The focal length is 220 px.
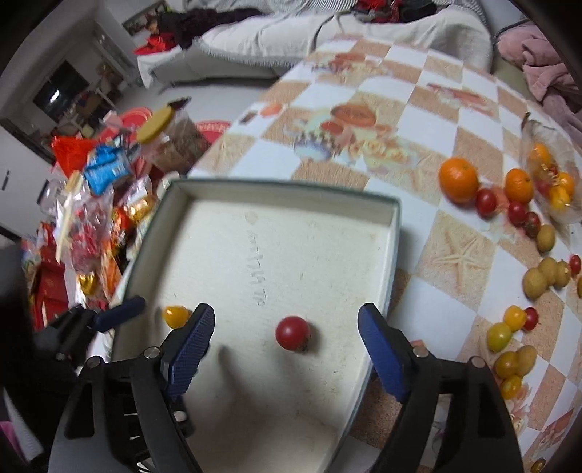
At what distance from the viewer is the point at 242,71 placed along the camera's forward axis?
101.1cm

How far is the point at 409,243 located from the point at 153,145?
0.496 meters

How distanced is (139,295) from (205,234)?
91 mm

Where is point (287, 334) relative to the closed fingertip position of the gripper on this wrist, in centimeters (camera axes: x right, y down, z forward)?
(0.0, 1.8, 0.5)

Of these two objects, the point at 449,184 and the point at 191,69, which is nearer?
the point at 449,184

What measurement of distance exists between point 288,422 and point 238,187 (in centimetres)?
19.3

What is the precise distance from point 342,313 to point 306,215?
8.2cm

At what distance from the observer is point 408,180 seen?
168 millimetres

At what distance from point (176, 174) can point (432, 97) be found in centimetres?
50.3

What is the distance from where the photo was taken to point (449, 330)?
0.123 meters

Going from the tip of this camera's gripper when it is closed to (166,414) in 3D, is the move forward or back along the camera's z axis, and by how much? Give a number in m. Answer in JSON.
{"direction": "back", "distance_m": 0.085}

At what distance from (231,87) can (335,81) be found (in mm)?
1533

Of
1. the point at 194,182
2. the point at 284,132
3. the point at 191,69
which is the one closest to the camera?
the point at 194,182

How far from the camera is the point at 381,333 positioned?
0.281 ft

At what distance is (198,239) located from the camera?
0.662 feet

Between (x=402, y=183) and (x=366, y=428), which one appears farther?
(x=402, y=183)

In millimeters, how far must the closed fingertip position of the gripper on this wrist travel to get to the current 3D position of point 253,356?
55

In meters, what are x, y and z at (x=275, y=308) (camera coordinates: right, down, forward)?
(-0.007, 0.044, 0.160)

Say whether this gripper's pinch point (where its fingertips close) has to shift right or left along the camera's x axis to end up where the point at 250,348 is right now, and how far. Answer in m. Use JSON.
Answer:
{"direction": "left", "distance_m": 0.027}

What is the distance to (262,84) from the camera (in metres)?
1.204

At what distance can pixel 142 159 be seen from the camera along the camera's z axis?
1.697 feet

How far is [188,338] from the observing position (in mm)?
82

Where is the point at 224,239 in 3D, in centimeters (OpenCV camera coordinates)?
(-5.4, -0.7, 19.3)

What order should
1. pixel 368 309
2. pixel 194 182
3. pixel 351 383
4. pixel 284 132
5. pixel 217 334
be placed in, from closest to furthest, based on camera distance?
1. pixel 368 309
2. pixel 351 383
3. pixel 217 334
4. pixel 194 182
5. pixel 284 132

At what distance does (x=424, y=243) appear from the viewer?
0.149 meters

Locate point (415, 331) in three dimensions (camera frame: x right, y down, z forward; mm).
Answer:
(92, 59, 131)

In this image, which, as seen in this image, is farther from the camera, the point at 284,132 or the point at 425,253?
the point at 284,132
